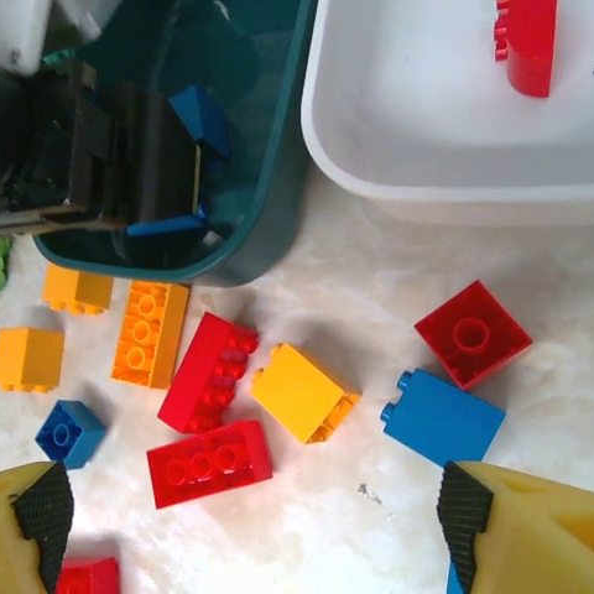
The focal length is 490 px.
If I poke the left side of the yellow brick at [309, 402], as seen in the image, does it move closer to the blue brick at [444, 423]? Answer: yes
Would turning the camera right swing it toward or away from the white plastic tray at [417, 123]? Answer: toward
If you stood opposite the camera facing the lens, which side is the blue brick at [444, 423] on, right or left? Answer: left
